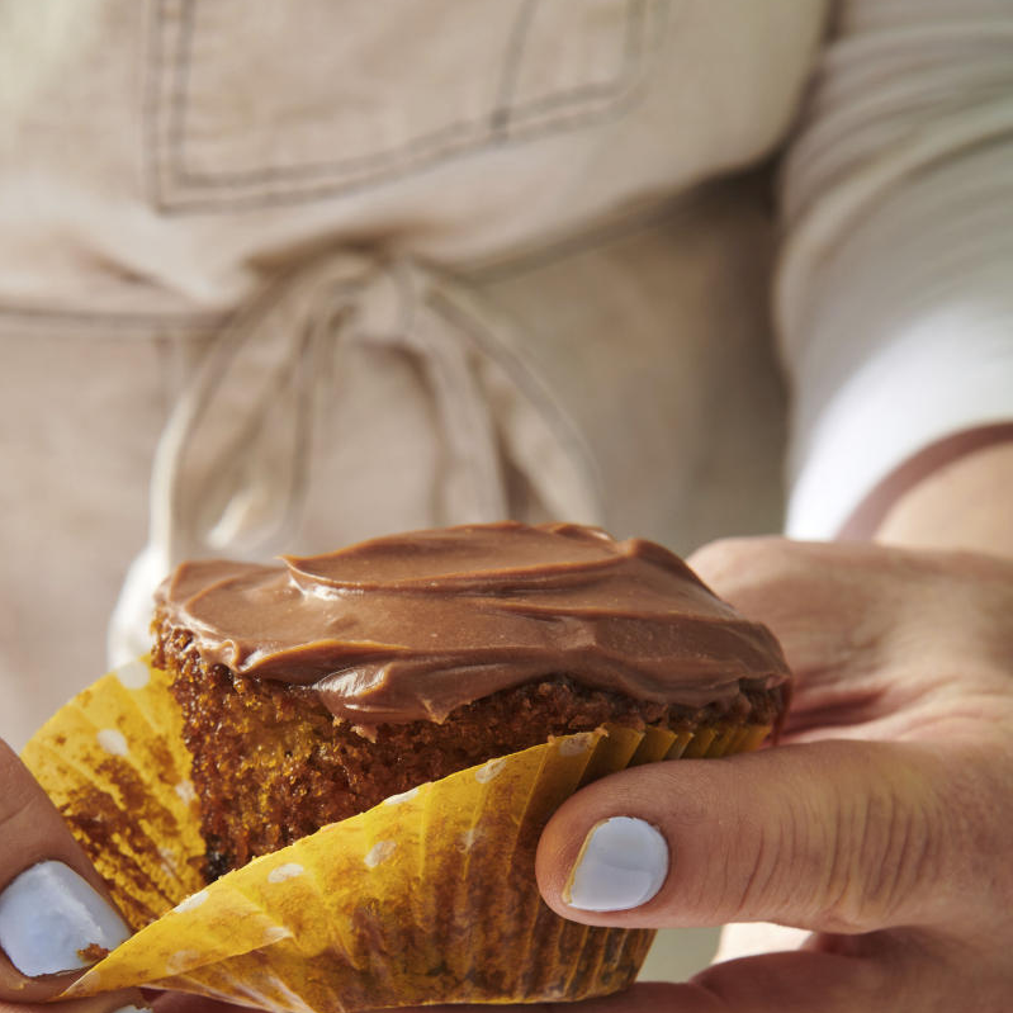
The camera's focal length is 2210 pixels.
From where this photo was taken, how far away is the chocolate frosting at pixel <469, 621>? 23.3 cm
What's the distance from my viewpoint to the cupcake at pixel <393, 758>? 23.9 cm
